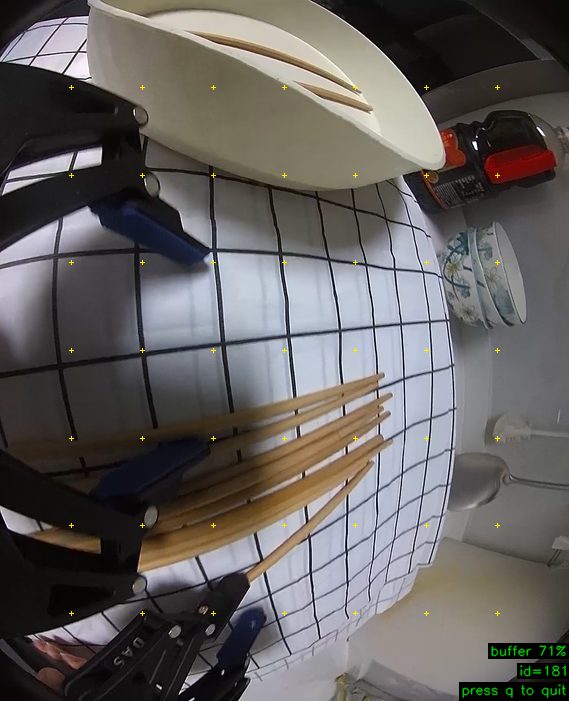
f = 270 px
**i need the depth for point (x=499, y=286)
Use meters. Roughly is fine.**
About 0.18m.

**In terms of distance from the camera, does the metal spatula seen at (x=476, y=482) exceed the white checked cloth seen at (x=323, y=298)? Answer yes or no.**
Yes.

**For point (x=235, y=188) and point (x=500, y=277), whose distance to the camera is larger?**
Point (x=500, y=277).

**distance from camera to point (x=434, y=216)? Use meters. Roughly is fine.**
About 0.29m.

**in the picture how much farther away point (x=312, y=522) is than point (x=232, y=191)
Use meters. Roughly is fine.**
About 0.03m.

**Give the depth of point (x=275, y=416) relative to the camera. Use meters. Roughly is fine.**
About 0.14m.

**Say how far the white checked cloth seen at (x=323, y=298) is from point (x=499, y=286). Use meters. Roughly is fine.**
About 0.18m.

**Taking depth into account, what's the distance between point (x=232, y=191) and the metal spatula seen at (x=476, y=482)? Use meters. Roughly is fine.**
About 0.39m.

